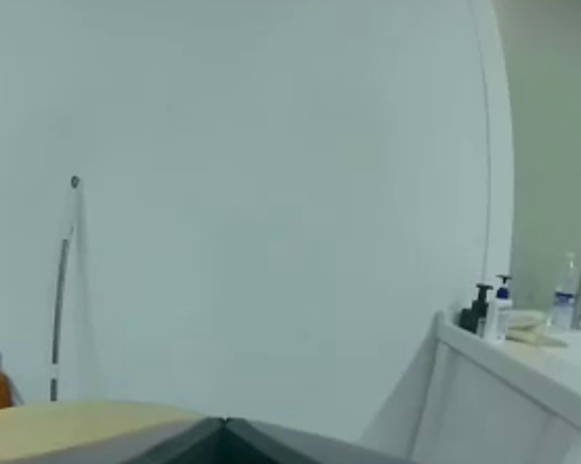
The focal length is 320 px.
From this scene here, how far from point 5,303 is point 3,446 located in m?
0.654

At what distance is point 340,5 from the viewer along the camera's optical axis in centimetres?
80.9

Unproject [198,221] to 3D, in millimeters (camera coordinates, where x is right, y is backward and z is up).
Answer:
(-227, -762, 29)

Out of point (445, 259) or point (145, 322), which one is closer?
point (145, 322)

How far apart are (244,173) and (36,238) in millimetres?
608

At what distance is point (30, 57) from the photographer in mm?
706

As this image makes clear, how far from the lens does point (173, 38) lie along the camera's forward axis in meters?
0.757

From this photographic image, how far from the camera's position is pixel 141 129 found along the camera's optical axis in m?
0.747

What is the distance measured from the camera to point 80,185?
0.727m

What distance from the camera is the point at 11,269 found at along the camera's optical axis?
2.288 feet

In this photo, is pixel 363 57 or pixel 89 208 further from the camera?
pixel 363 57

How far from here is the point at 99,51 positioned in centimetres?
73.3

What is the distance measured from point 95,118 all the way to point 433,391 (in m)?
1.174

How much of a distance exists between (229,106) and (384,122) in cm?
39.8

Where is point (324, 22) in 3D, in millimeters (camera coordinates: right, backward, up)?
(105, -803, 567)

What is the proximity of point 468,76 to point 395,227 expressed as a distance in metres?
0.505

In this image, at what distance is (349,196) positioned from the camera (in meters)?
0.805

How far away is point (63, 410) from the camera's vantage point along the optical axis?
0.374 m

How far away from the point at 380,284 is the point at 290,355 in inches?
11.70

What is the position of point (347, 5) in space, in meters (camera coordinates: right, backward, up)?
(0.175, -0.811, 0.630)

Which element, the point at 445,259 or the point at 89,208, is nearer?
the point at 89,208
